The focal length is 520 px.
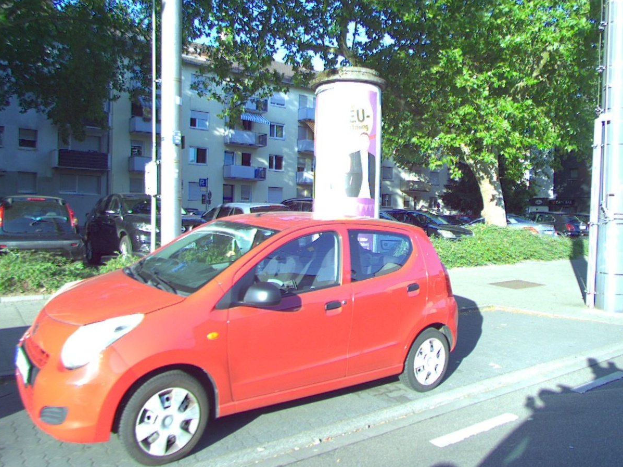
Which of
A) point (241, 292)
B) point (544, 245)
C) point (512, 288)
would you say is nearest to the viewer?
point (241, 292)

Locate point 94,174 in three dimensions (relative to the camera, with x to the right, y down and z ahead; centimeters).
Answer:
(-1549, -402, 3650)

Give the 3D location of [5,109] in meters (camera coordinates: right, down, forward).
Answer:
(-19.72, -7.66, 32.78)

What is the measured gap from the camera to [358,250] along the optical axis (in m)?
4.90

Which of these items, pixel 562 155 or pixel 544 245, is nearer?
pixel 544 245

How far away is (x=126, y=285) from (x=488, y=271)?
32.6ft

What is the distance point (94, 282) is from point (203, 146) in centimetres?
3912

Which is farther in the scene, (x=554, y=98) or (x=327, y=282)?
(x=554, y=98)

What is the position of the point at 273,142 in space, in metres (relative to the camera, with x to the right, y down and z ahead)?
(-3.36, -7.74, 45.20)

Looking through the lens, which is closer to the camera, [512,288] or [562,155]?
[512,288]

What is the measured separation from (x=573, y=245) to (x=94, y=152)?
30.0 metres

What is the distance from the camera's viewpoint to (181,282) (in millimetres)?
3468

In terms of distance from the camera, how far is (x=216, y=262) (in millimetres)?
3524

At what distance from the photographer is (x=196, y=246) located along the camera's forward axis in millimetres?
3832

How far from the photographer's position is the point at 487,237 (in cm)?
1431

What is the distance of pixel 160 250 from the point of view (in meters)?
4.29

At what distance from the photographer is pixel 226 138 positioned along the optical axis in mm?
41912

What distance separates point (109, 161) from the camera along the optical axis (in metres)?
36.0

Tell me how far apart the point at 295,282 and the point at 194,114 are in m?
38.7

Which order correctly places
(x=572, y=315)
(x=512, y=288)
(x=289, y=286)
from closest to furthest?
(x=289, y=286)
(x=572, y=315)
(x=512, y=288)

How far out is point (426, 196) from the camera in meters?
57.6

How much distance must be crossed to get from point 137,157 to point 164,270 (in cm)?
3553

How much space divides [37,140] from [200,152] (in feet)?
40.1
